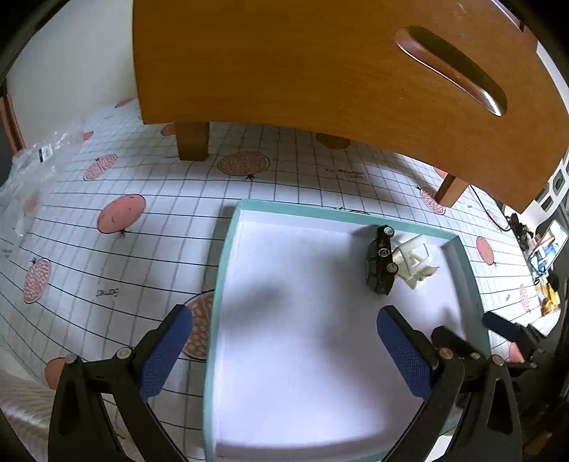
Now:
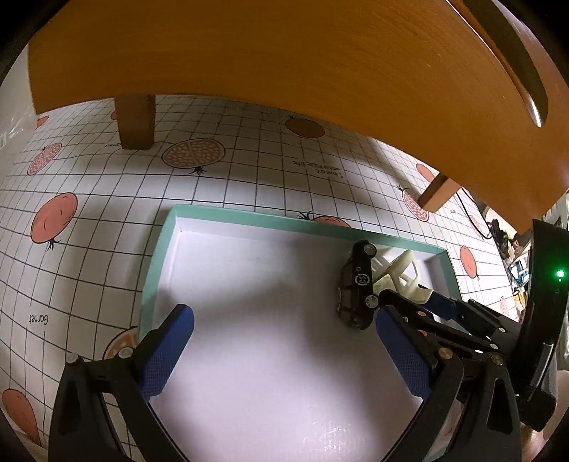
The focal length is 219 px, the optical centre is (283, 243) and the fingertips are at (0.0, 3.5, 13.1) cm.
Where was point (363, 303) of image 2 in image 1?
[385, 269]
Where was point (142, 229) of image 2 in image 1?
[209, 220]
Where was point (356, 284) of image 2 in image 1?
[379, 256]
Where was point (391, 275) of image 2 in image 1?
[402, 253]
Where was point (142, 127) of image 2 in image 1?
[200, 143]
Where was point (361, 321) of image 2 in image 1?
[385, 285]
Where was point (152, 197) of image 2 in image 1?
[214, 197]
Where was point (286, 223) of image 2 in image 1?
[325, 213]
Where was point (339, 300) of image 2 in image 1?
[367, 270]
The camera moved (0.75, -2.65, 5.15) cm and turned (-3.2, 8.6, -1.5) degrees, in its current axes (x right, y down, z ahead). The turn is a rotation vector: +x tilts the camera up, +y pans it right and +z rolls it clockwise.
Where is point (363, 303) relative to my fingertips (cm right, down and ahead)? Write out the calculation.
Same point in image 1: (385, 269)
Lens distortion: small
Without the rotation = (385, 269) rotated by (3.2, -8.6, 1.5) degrees = (346, 258)
Disparity in y = 258 − 303 = -45 px
Pixels from centre = 258 − 243 = 15 px
Depth = (focal length × move down − pixels from centre × move ahead) ÷ disparity = (219 × (-2.65) − 15 × 5.15) ÷ (-45) = (-580.35 − 77.25) ÷ (-45) = -657.6 ÷ (-45) = 14.6 cm
Right of the camera ≈ 5.7 cm
Down from the camera ≈ 4.3 cm
Offset = (right, down, depth) − fingertips = (5.7, 4.3, 14.6) − (0.0, 3.5, 13.1) = (5.7, 0.8, 1.5) cm
Between the fingers? no
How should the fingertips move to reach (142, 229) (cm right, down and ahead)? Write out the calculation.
Same point in image 1: (209, 220)
Lens distortion: too large to triangulate
Estimated depth ≈ 15.2 cm
Right of the camera ≈ -11.6 cm
Down from the camera ≈ -1.2 cm
Offset = (right, down, depth) − fingertips = (-11.6, -1.2, 15.2) − (0.0, 3.5, 13.1) = (-11.6, -4.7, 2.1) cm
Between the fingers? no
